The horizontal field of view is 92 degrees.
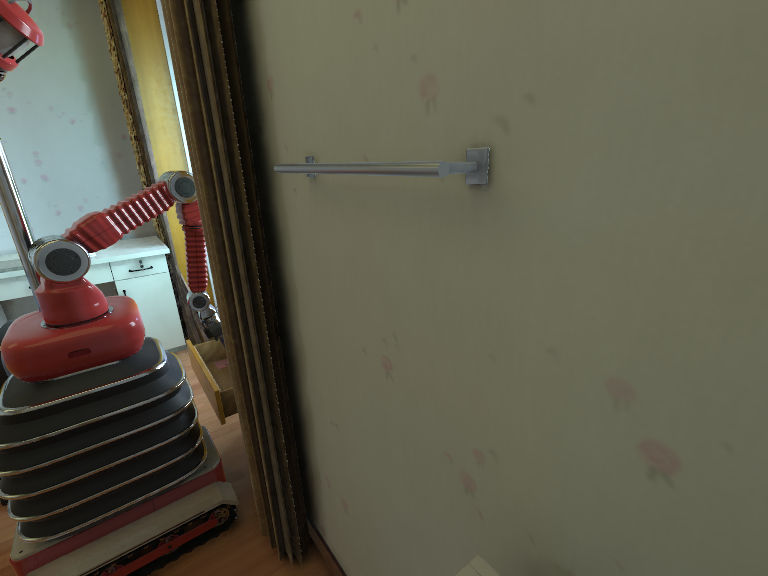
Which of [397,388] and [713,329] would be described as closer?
[713,329]

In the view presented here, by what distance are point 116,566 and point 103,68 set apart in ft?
9.340

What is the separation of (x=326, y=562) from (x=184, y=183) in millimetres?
1338

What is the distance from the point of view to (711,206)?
267 millimetres

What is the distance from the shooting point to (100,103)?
2504 mm

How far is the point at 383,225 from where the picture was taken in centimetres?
58.5

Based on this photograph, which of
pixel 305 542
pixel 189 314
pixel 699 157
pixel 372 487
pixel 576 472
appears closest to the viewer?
pixel 699 157

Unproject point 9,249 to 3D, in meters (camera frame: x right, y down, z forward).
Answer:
(-2.415, -0.248, 2.412)

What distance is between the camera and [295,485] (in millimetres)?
1158

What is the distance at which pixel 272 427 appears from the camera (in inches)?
43.22

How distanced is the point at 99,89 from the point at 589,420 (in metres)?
3.307

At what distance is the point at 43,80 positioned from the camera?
2.318m

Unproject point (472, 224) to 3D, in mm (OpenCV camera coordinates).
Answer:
(105, -75, 443)

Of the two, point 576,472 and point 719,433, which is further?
point 576,472

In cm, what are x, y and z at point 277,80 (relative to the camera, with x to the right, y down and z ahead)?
(-21.7, -42.4, 76.3)

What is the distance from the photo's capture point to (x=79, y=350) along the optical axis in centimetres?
108.6

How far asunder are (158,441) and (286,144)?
1031mm

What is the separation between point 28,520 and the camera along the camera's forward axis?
1047mm

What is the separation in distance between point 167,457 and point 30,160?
234.3 centimetres

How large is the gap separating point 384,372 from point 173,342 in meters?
2.438

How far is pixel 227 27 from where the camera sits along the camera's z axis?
30.25 inches

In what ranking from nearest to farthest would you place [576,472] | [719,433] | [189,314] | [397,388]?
1. [719,433]
2. [576,472]
3. [397,388]
4. [189,314]

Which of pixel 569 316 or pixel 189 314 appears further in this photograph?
pixel 189 314
